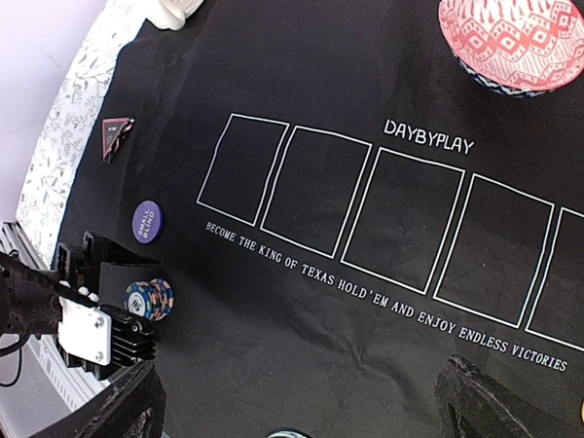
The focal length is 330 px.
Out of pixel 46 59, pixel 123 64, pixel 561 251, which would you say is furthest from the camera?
pixel 46 59

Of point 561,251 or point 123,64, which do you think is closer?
point 561,251

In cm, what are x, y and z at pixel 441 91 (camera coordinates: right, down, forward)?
(12.1, -10.3, 23.6)

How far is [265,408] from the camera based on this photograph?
0.859 ft

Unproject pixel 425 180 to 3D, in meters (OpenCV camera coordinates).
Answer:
(0.101, -0.029, 0.235)

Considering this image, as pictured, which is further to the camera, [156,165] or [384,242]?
[156,165]

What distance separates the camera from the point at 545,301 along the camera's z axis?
0.187 metres

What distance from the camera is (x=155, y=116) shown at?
364 mm

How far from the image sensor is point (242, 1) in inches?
13.26

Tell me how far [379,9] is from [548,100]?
176 millimetres

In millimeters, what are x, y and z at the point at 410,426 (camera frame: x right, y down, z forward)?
(91, 162, 212)

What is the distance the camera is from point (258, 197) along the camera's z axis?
29.1 centimetres

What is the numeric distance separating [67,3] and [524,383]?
0.906 m

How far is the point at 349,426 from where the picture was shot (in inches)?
9.08

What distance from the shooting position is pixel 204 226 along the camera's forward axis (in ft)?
1.019

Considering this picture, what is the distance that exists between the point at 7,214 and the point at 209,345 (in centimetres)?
63.0

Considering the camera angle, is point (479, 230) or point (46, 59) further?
point (46, 59)

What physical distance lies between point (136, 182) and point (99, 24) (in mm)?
406

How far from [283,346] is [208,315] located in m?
0.080

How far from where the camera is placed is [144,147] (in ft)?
1.191

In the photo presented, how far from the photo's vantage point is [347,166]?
0.261m

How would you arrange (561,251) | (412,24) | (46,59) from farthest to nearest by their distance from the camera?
(46,59) > (412,24) > (561,251)

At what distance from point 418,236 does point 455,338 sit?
0.082m
